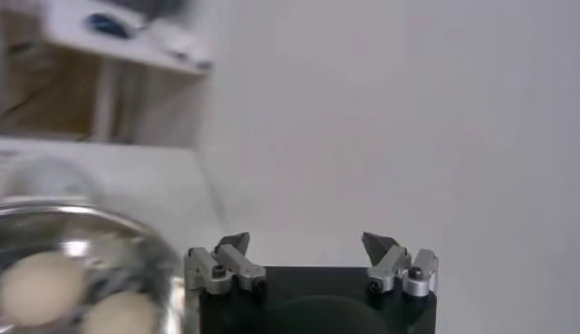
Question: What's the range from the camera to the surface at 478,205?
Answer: about 29.2 centimetres

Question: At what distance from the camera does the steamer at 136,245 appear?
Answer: about 37.0 centimetres

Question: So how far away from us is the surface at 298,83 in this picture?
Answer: about 51.7 centimetres

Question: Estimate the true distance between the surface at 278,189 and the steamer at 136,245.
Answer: about 25.6 centimetres

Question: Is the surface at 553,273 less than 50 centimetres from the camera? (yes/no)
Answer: yes

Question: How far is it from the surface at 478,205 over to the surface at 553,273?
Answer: about 7.6 centimetres

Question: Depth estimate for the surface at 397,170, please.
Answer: about 36.2 centimetres

